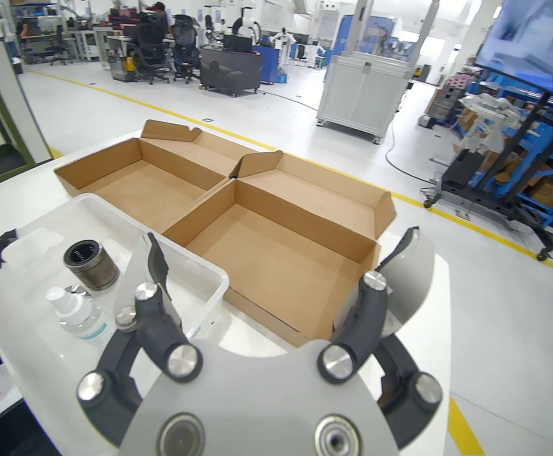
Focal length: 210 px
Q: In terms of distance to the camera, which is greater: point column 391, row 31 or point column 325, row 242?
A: point column 391, row 31
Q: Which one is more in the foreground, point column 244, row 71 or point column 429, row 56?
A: point column 244, row 71
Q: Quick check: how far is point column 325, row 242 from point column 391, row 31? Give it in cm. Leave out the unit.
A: 280.9
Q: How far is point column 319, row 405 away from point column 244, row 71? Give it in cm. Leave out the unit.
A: 384.9
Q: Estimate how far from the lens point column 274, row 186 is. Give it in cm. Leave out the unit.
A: 48.0
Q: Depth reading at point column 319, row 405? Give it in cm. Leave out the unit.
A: 4.9
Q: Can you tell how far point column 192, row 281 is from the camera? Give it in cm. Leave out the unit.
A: 31.9
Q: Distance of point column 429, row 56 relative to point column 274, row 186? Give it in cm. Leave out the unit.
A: 628.3
